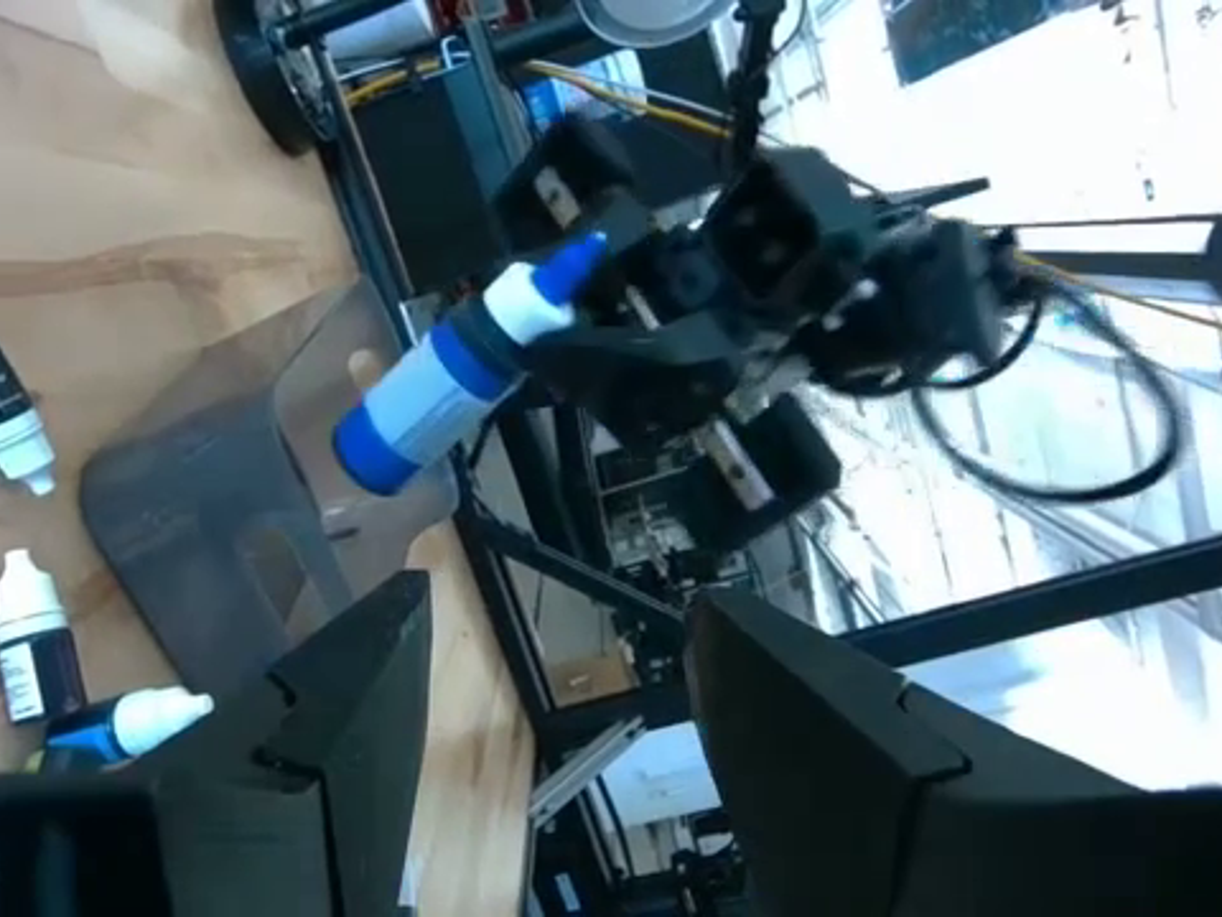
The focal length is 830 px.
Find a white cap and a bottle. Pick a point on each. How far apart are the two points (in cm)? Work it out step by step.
White cap: at (159, 711), depth ≈ 19.4 cm
Bottle: at (39, 666), depth ≈ 18.8 cm
Offset across the image ≈ 2.8 cm
Depth offset = 19.4 - 18.8 = 0.6 cm
Straight-line distance = √(offset across the image² + depth offset²) = √(2.8² + 0.6²) = 2.9 cm
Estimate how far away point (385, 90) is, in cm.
95.3
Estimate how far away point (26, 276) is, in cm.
24.3
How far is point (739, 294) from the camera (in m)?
0.26
